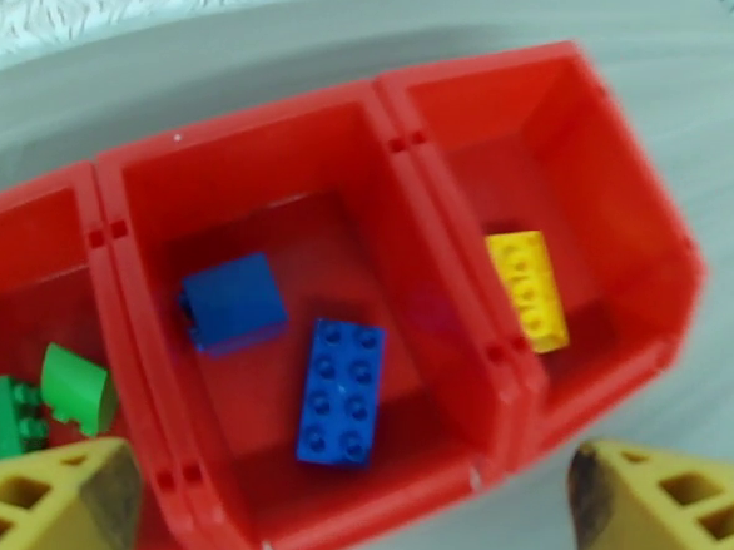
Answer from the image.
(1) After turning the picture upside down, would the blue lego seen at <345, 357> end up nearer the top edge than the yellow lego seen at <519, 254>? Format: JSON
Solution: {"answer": "yes"}
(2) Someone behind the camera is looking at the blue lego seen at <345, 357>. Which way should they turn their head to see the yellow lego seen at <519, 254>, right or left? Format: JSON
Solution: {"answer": "right"}
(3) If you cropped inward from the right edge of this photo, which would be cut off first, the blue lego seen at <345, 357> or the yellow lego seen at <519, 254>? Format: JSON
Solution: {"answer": "the yellow lego"}
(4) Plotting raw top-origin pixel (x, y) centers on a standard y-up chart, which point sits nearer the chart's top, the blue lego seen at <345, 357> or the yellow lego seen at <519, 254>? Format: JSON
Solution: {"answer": "the blue lego"}
